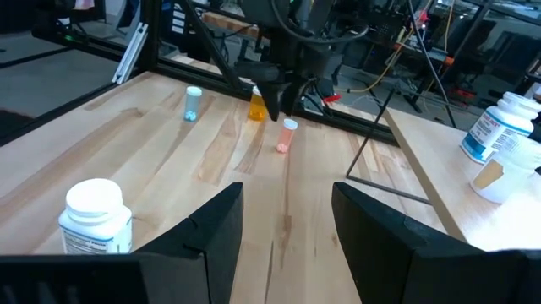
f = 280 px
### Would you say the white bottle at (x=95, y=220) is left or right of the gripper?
left

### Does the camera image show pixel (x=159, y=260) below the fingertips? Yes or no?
yes

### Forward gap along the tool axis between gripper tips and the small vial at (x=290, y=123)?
about 15.5 in

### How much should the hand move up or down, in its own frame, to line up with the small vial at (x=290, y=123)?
down: 2.9 in

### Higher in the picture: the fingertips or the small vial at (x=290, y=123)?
the small vial at (x=290, y=123)

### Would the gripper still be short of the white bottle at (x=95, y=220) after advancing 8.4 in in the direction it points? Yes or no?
no

